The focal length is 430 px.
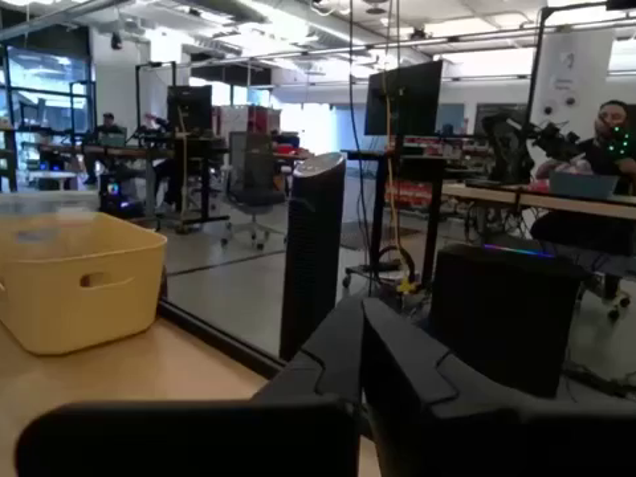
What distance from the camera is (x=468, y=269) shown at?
1.94 meters

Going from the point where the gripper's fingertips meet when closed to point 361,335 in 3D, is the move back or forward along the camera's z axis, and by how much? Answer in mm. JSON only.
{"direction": "back", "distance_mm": 28}

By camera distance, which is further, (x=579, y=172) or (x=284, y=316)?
(x=579, y=172)

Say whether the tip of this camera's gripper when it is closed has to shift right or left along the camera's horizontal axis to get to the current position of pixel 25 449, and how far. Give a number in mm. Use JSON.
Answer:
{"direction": "left", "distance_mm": 35}

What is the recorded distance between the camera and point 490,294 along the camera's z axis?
189.6cm

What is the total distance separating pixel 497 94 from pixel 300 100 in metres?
2.36

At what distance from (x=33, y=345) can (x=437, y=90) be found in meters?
2.32

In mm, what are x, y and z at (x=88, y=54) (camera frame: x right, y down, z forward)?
(-2743, -2187, 5090)

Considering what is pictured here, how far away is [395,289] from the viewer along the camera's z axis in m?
2.54

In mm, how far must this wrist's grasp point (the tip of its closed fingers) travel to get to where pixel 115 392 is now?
404

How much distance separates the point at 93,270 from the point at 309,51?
5.24 metres

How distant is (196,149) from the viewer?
4244 mm

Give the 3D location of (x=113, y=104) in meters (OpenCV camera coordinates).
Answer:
(-2.455, -1.611, 5.128)

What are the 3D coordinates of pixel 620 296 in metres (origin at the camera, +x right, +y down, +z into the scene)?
(2.264, 0.432, 3.170)

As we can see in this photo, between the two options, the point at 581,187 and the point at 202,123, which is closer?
the point at 581,187

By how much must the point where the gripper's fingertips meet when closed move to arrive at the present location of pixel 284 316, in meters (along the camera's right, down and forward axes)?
(-0.098, 0.180, 0.994)

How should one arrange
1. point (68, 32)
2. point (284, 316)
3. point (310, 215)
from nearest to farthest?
point (310, 215)
point (284, 316)
point (68, 32)

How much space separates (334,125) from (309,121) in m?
0.30

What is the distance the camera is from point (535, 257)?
203.3 cm

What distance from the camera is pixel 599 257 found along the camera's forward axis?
83.43 inches

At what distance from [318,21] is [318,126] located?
52.51 inches

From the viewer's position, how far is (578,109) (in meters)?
4.33

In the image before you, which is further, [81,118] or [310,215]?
[81,118]

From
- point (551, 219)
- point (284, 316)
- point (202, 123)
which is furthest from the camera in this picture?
point (202, 123)

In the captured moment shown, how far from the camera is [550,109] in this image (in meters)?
4.36

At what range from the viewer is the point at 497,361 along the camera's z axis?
1.91 meters

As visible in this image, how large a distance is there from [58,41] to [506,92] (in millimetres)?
5333
